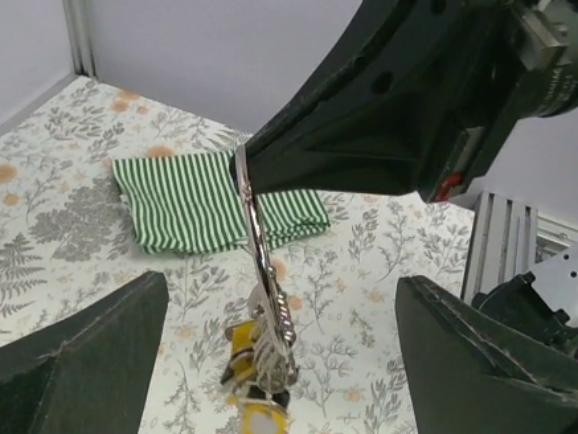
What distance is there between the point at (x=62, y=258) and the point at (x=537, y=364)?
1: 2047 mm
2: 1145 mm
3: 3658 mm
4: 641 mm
4
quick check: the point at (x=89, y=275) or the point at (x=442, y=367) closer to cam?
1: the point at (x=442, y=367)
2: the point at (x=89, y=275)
1
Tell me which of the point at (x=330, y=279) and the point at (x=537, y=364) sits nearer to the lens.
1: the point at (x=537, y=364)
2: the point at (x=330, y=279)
1
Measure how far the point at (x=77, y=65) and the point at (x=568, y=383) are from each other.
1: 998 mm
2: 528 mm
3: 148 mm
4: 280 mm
1
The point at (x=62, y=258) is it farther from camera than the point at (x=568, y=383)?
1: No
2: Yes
2
